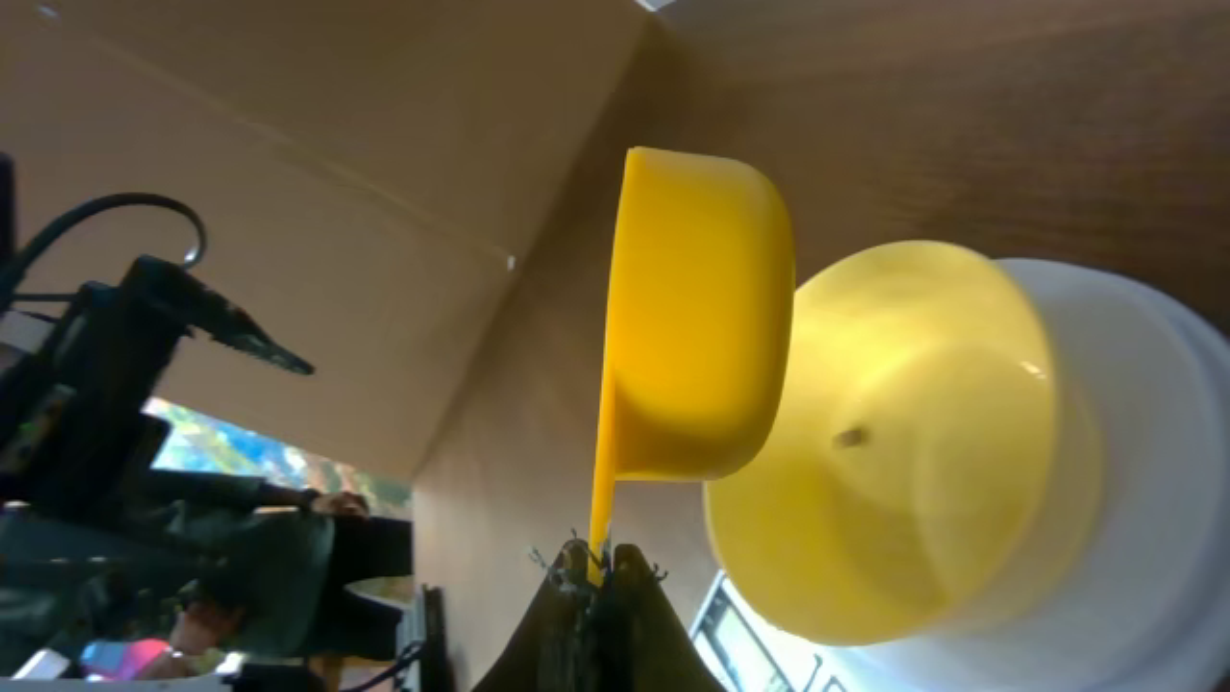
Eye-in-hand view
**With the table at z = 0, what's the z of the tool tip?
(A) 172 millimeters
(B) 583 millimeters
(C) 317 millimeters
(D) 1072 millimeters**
A

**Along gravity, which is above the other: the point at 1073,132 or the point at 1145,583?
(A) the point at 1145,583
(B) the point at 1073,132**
A

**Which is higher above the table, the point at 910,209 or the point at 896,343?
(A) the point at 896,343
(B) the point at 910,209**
A

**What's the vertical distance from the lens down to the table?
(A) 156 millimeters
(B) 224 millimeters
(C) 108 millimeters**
B

